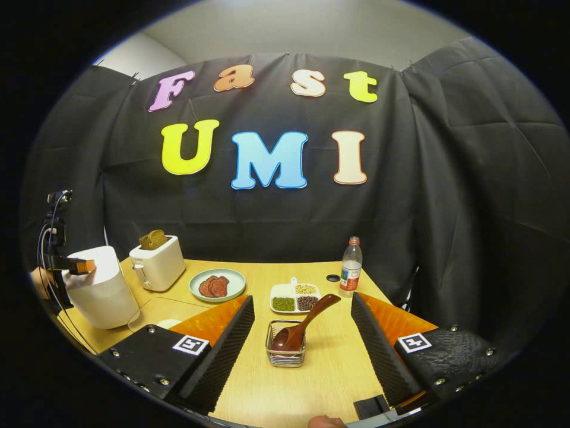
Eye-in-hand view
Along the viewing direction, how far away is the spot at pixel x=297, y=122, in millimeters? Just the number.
849
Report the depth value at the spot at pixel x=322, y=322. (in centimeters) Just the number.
43.2
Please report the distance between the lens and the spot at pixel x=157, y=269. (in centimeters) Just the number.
52.0
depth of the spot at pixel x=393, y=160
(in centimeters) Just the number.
80.3
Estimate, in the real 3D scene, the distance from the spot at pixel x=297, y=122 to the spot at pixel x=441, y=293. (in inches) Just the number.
43.1
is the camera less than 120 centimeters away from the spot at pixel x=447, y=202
yep
